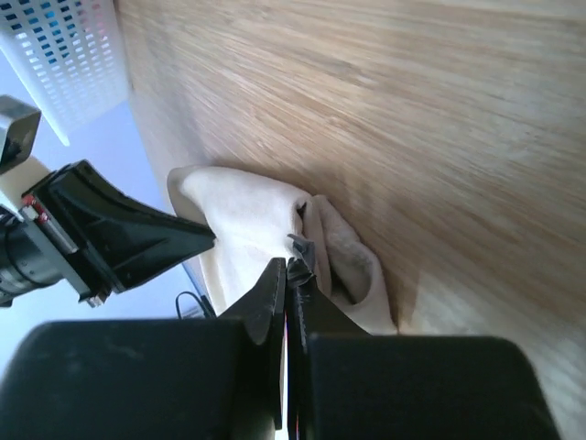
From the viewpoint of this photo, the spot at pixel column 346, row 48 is 10.3cm away.
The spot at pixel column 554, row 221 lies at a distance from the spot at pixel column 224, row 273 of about 25.2cm.
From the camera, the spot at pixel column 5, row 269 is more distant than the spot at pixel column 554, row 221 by 18.5cm.
